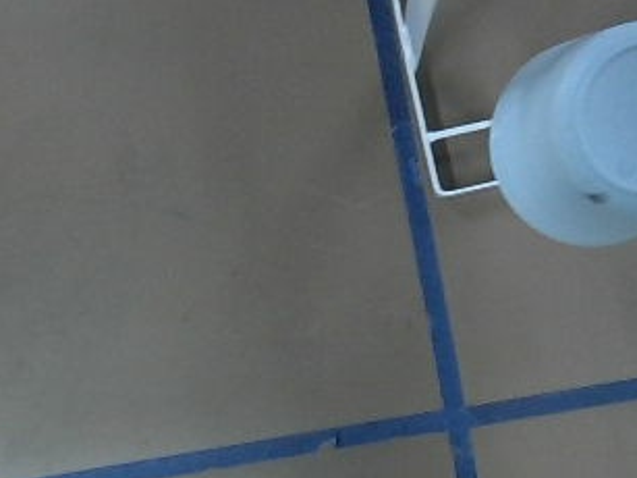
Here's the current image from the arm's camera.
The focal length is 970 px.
Q1. distance camera the spot at pixel (x=401, y=144)
(A) 69.9 centimetres
(B) 110.4 centimetres
(C) 44.2 centimetres
A1. (C) 44.2 centimetres

Q2. Using depth, how far is the spot at pixel (x=243, y=121) from the spot at pixel (x=401, y=144)?
(A) 7.3 centimetres
(B) 4.4 centimetres
A2. (A) 7.3 centimetres

Q3. Quick one: depth of the spot at pixel (x=243, y=121)?
(A) 44.7 centimetres
(B) 91.0 centimetres
(C) 185.2 centimetres
A3. (A) 44.7 centimetres

Q4. How far does the spot at pixel (x=525, y=283) sit from the spot at pixel (x=94, y=194)?
(A) 12.5 centimetres
(B) 20.2 centimetres
(C) 7.7 centimetres
A4. (B) 20.2 centimetres

Q5. the depth at the spot at pixel (x=525, y=283)?
(A) 30.5 centimetres
(B) 62.9 centimetres
(C) 90.3 centimetres
(D) 43.8 centimetres
A5. (D) 43.8 centimetres

